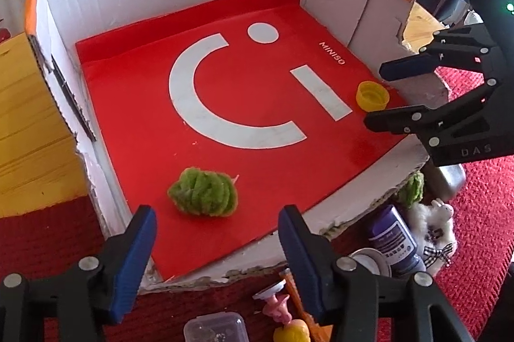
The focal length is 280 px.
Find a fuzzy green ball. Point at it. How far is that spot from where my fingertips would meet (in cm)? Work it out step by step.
Where the fingertips would meet: pixel (216, 212), depth ≈ 13.1 cm
Fuzzy green ball: pixel (204, 191), depth ≈ 14.2 cm
Forward = object depth - fingertip depth = 14.2 - 13.1 = 1.1 cm
Right of the fingertips ≈ -0.6 cm
Down from the fingertips ≈ -0.9 cm
Distance = √(forward² + right² + down²) = √(1.1² + (-0.6)² + (-0.9)²) = 1.5 cm
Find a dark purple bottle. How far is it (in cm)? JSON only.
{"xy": [393, 240], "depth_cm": 13.8}
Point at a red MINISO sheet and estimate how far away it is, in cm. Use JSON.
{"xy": [216, 153], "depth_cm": 18.6}
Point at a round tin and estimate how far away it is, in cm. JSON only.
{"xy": [369, 257], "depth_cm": 15.0}
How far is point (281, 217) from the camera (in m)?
0.11
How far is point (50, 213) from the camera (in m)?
0.16
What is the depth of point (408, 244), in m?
0.14
